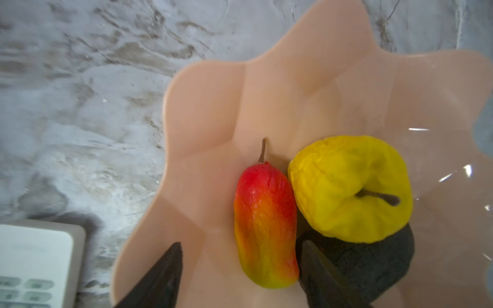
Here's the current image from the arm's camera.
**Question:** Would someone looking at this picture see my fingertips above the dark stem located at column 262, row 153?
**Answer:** no

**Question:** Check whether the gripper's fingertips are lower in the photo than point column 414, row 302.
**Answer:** no

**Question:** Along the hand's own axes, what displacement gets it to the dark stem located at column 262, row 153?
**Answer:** right: 1.8 cm; up: 2.4 cm; forward: 6.2 cm

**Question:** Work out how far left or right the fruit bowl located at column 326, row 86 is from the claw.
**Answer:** right: 6.2 cm

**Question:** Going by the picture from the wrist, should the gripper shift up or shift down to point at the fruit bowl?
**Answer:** up

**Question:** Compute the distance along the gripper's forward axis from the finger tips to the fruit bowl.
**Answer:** approx. 7.0 cm

